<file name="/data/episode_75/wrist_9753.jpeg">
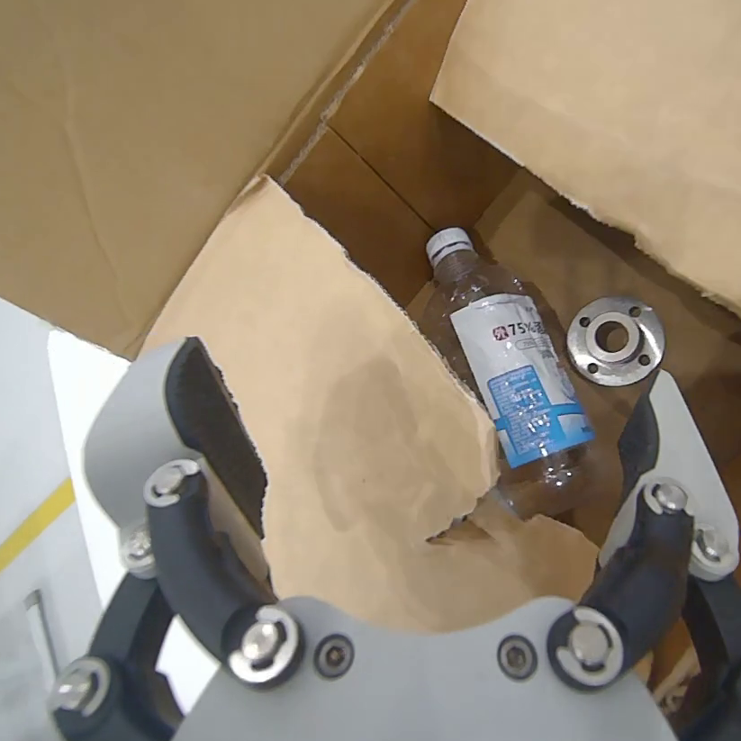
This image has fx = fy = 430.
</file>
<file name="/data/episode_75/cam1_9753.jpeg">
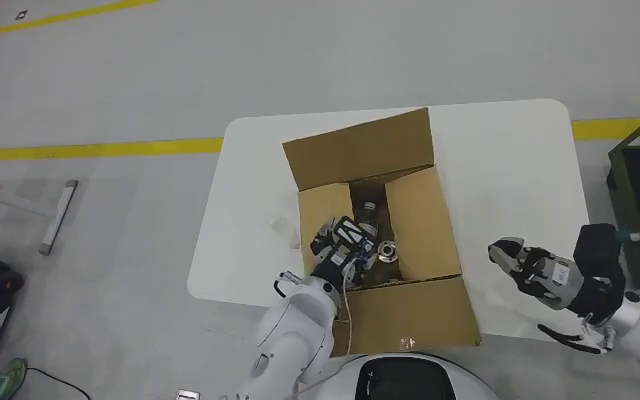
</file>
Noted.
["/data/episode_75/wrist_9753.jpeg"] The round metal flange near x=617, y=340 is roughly 5.7cm across.
